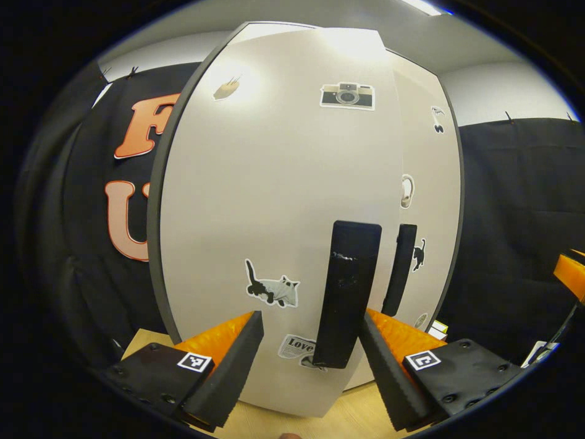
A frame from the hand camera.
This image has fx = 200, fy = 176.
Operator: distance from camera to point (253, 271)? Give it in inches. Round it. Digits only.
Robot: 6
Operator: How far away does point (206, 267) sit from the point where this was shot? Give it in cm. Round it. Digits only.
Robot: 17
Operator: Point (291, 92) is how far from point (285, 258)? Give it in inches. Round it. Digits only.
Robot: 7
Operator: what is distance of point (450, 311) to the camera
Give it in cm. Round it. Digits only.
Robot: 80
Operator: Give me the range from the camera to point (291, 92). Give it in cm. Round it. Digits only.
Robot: 15
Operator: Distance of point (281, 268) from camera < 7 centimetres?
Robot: No
